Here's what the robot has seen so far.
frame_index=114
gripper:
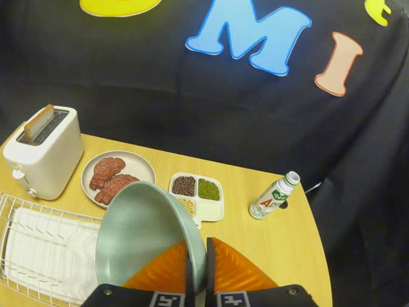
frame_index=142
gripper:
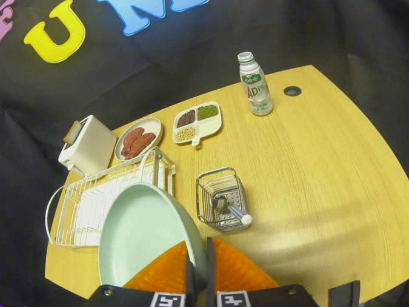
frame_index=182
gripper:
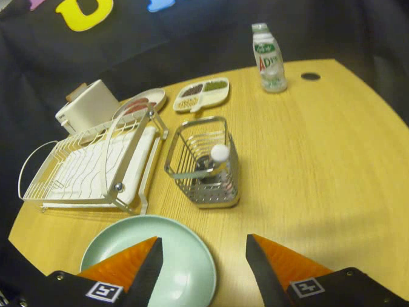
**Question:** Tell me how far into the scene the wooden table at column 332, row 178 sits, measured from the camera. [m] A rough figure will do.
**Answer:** approximately 0.23 meters

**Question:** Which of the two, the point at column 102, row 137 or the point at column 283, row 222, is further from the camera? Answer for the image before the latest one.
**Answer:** the point at column 102, row 137

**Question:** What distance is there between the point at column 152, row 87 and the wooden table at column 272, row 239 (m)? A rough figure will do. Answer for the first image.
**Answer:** approximately 0.63 meters

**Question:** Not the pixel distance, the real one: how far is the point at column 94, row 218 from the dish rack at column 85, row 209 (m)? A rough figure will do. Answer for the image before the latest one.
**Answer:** approximately 0.08 meters

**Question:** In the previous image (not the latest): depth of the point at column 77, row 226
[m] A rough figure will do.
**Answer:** approximately 0.52 meters

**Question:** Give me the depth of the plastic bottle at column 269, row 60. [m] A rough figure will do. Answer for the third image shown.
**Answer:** approximately 0.37 meters

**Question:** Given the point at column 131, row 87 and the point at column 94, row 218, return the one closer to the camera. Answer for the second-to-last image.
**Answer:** the point at column 94, row 218

